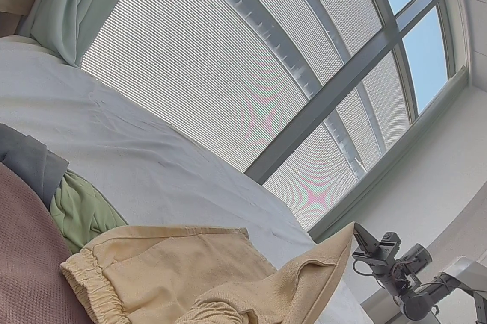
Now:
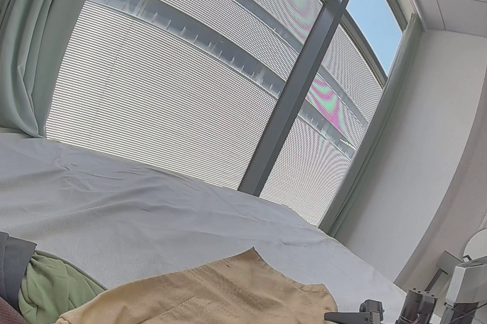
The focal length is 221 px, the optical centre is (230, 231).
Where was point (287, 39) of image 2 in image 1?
[338, 46]
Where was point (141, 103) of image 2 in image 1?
[179, 63]
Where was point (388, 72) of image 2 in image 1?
[420, 111]
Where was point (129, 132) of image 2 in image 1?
[159, 87]
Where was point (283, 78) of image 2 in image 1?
[320, 82]
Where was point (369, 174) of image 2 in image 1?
[369, 198]
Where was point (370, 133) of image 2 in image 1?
[384, 160]
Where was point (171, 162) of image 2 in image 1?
[190, 127]
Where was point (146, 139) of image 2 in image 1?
[173, 99]
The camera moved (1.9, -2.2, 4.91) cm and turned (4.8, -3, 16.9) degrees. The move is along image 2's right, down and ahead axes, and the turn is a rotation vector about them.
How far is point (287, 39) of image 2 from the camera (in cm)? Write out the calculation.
In image 1: (338, 46)
Lens distortion: too large to triangulate
Estimated depth ≈ 117.3 cm
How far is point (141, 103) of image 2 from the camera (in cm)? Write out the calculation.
In image 1: (179, 63)
Lens distortion: too large to triangulate
Estimated depth ≈ 96.2 cm
